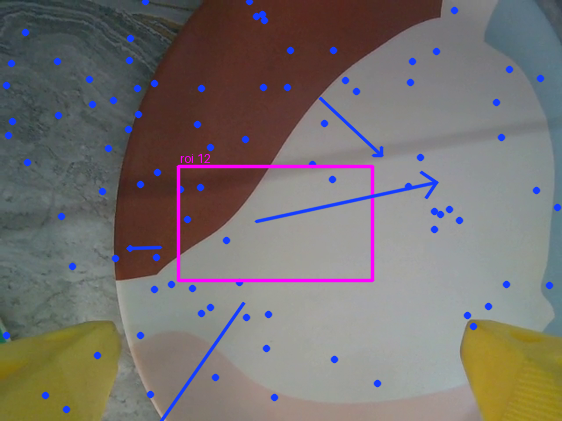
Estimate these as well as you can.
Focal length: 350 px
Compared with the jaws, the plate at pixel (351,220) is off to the right.
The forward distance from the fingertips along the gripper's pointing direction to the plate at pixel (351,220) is 0.06 meters.
